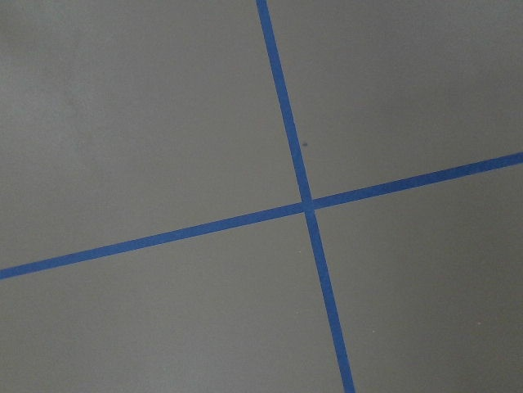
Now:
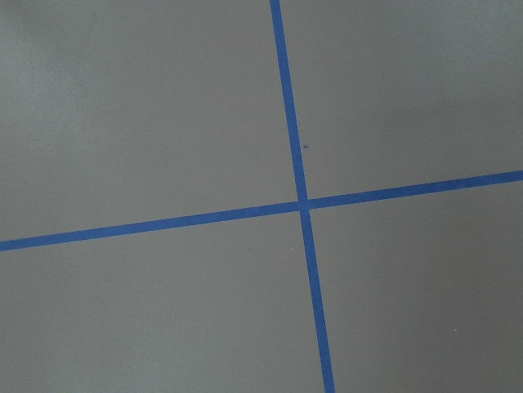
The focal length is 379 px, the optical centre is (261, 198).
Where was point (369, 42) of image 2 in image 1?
[363, 28]
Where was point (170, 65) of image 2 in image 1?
[158, 74]
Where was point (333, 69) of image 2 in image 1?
[327, 60]
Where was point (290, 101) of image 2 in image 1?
[284, 98]
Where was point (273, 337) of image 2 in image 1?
[288, 343]
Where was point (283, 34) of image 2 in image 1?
[271, 29]
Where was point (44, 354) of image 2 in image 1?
[64, 374]
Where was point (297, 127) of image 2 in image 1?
[294, 125]
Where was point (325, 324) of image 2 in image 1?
[341, 326]
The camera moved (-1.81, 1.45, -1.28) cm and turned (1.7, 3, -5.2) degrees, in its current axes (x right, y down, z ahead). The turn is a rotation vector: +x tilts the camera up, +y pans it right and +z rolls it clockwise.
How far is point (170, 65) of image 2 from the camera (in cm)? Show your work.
Same point in image 1: (158, 74)
Lens distortion: small
Without the rotation = (158, 74) rotated by (-1.7, -3, 5.2) degrees = (149, 75)
Parallax in x = 149 − 170 = -21 px
Pixels from centre = 149 − 261 = -112 px
Depth = (focal length × move right − pixels from centre × move ahead) / parallax = (379 × (-1.81) − (-112) × (-1.28)) / (-21) = (-685.99 − 143.36) / (-21) = -829.35 / (-21) = 39.5 cm
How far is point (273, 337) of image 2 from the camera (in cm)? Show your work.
Same point in image 1: (288, 343)
Lens distortion: small
Without the rotation = (288, 343) rotated by (-1.7, -3, 5.2) degrees = (254, 357)
Parallax in y = 357 − 337 = 20 px
Pixels from centre = 357 − 198 = 159 px
Depth = (focal length × move down − pixels from centre × move ahead) / parallax = (379 × 1.45 − 159 × (-1.28)) / 20 = (549.55 − (-203.52)) / 20 = 753.07 / 20 = 37.7 cm
